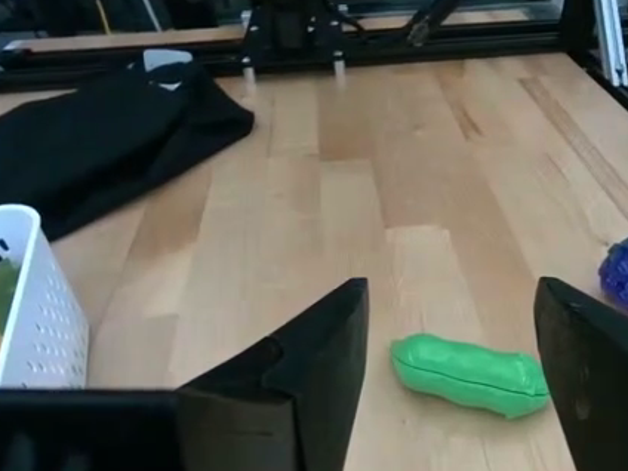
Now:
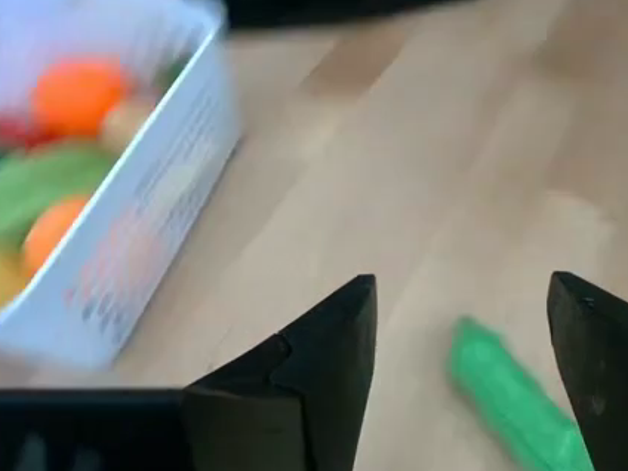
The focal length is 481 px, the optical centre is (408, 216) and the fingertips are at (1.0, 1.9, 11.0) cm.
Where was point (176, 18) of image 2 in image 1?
out of view
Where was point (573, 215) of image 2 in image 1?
[415, 237]
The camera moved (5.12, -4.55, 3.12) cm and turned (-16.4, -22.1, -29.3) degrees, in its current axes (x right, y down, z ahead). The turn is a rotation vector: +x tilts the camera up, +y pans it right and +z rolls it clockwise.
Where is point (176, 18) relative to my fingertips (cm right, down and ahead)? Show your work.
Same point in image 1: out of view, so can't triangulate
Depth by eye ≈ 26.3 cm
Right of the camera ≈ -12.8 cm
Down from the camera ≈ -11.0 cm
From the fingertips = (right, down, depth) − fingertips = (-12.8, -11.0, 26.3) − (1.0, 1.9, 11.0) = (-13.8, -12.9, 15.3) cm
Would closing now pinch that exact spot? no
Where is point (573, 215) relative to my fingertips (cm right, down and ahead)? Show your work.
Same point in image 1: (415, 237)
Lens distortion: small
With the camera's turn undone = (415, 237) rotated by (16.4, 22.1, 29.3) degrees = (631, 149)
Disparity in y = 149 − 215 = -66 px
Pixels from centre = 149 − 216 = -67 px
Depth = (focal length × move down − pixels from centre × move ahead) / disparity = (481 × (-4.55) − (-67) × 3.12) / (-66) = (-2188.55 − (-209.04)) / (-66) = -1979.51 / (-66) = 30.0 cm
Right of the camera = (x − centre x) × depth / focal length = (573 − 408) × 30.0 / 481 = 10.3 cm
Down from the camera = (y − centre y) × depth / focal length = (215 − 216) × 30.0 / 481 = -0.1 cm
From the fingertips = (right, down, depth) − fingertips = (10.3, -0.1, 30.0) − (1.0, 1.9, 11.0) = (9.3, -2.0, 19.0) cm
Would closing now pinch that exact spot? no
